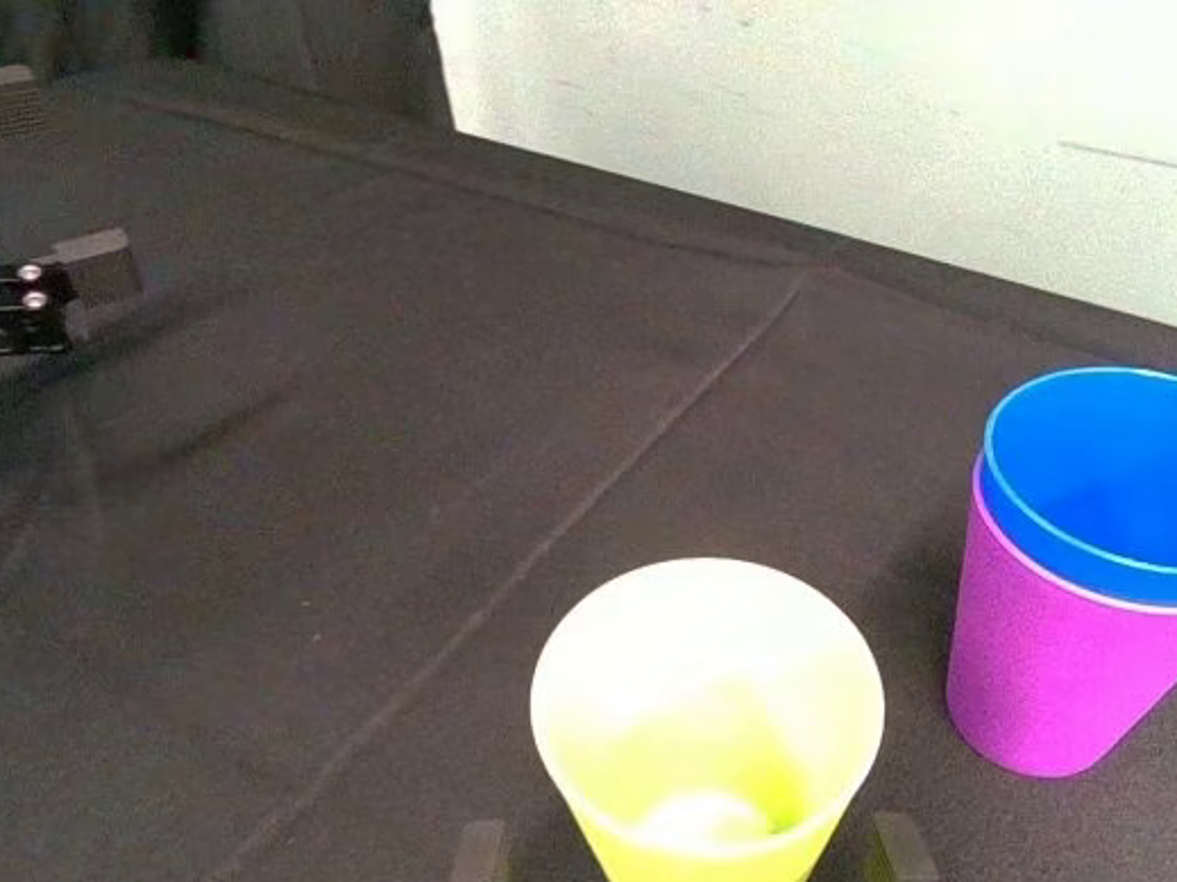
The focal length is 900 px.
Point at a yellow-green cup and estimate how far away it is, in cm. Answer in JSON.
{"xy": [708, 692], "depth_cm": 20.3}
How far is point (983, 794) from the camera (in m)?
0.234
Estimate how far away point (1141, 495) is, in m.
0.217
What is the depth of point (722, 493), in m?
0.317
